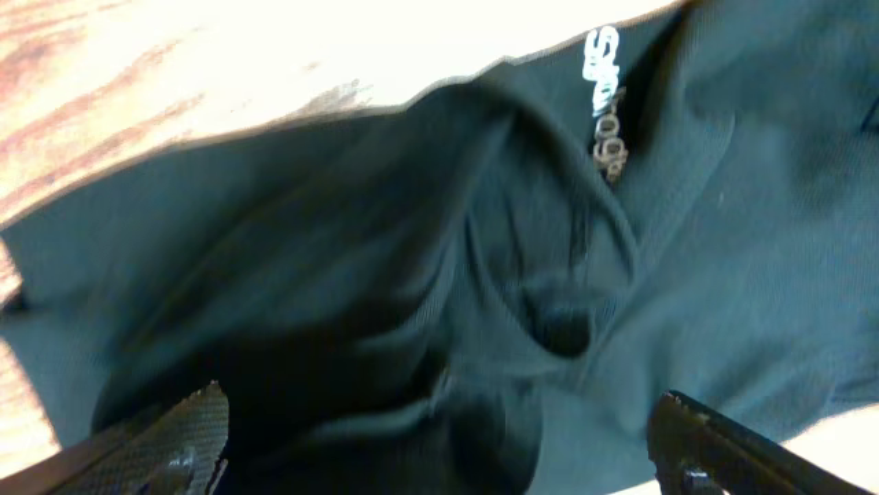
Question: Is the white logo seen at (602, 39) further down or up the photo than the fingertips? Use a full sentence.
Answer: The white logo seen at (602, 39) is further up in the photo.

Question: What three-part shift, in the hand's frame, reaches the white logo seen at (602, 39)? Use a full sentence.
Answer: The displacement from the fingertips to the white logo seen at (602, 39) in the end-effector frame is 6 centimetres right, 7 centimetres up and 11 centimetres forward.

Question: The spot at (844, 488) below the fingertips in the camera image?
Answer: Yes.

